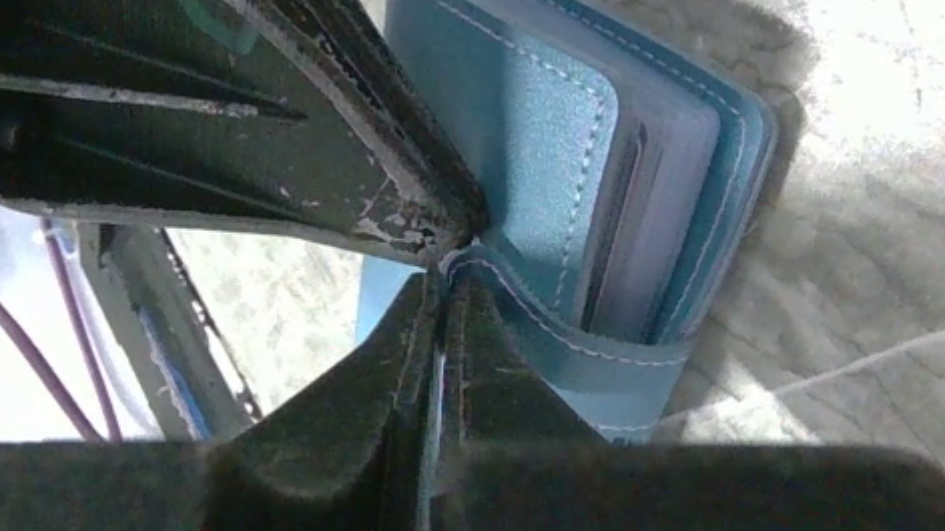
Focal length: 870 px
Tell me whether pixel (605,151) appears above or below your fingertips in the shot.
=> above
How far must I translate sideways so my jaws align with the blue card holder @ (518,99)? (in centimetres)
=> right by 1.1 cm
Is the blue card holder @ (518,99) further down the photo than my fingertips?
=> no
